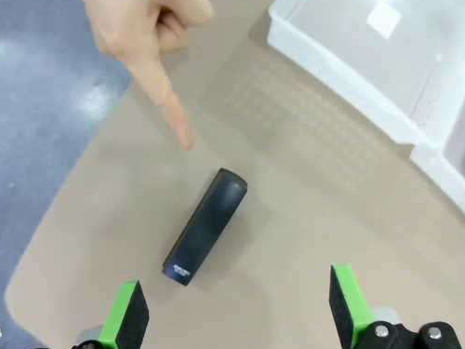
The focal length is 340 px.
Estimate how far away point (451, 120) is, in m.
0.274
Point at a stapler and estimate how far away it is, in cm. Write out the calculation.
Pixel: (205, 227)
Endpoints: (173, 279), (235, 175)
Size in pixels = sqrt((235 - 173)^2 + (279 - 175)^2) = 121 px
True size: about 11.3 cm
Distance = focal length * true size / size in pixels = 340 * 11.3 / 121 = 31.8 cm
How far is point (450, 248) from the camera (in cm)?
35.5
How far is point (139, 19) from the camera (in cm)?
20.0
